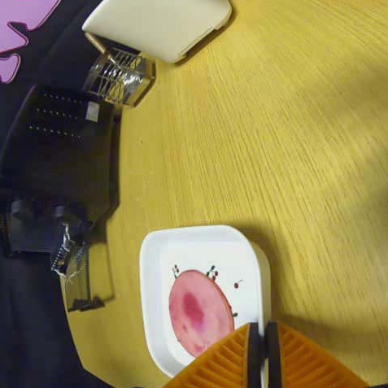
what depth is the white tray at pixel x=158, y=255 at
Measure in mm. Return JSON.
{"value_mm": 244}
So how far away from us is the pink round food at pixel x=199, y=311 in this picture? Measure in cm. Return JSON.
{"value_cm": 18.9}
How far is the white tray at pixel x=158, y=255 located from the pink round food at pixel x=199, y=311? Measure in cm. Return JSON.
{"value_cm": 7.6}
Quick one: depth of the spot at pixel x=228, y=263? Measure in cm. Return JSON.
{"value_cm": 17.9}
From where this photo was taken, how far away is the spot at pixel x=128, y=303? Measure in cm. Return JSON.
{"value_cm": 33.8}
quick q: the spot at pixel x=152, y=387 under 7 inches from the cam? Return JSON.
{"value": false}
